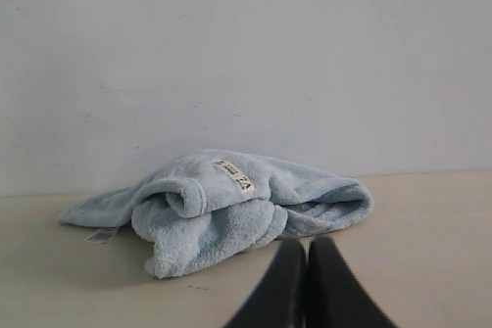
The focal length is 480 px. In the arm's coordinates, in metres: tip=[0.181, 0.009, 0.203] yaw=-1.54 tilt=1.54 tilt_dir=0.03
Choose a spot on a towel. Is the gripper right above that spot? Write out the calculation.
Towel: pixel (219, 208)
Spot straight below the gripper: below the image
Offset right in the image ≈ -0.099 m
Offset up in the image ≈ 0.322 m
Image right, in the arm's axes = (cos(yaw), sin(yaw)) = (cos(-1.54), sin(-1.54)) = (0.031, -1.000)
Image up, in the arm's axes = (-sin(yaw), cos(yaw)) = (1.000, 0.031)
Move = offset right × image right + offset up × image up = -0.099 × (0.031, -1.000) + 0.322 × (1.000, 0.031) = (0.319, 0.109) m
New position = tip + move = (0.181, 0.009) + (0.319, 0.109) = (0.500, 0.118) m
Length of the move = √(0.319² + 0.109²) = 0.337 m
Lined up (within 0.02 m)? 0.337 ≥ 0.02, so no
